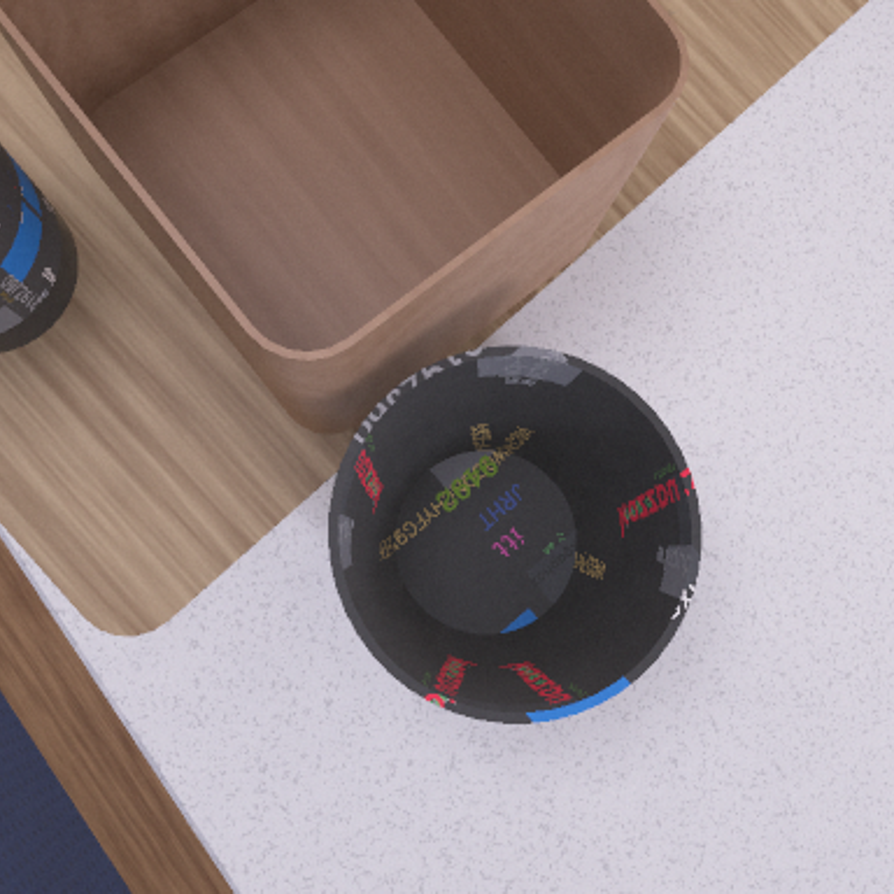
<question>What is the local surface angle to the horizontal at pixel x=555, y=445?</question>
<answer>77°</answer>
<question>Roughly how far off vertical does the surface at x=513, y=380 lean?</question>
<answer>12°</answer>
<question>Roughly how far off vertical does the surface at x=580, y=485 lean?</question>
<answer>14°</answer>
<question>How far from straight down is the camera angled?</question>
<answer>9°</answer>
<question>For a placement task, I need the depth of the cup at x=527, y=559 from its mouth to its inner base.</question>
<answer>5.9 cm</answer>
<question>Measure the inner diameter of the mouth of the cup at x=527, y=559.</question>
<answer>7.7 cm</answer>
